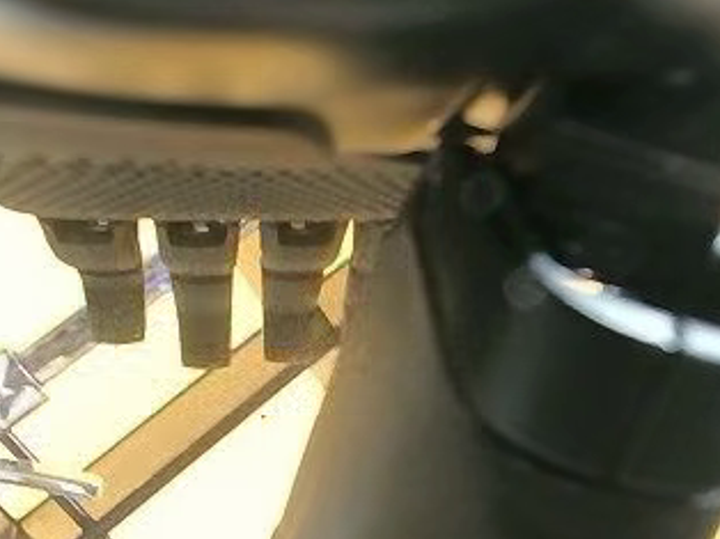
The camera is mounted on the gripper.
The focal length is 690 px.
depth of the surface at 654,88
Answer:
Approx. 5.6 cm.
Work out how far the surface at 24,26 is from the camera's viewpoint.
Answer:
Approx. 5.1 cm.
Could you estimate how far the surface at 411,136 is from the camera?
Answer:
Approx. 6.3 cm.
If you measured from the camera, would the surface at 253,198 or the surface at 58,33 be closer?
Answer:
The surface at 58,33.
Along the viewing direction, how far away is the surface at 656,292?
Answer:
Approx. 5.6 cm.
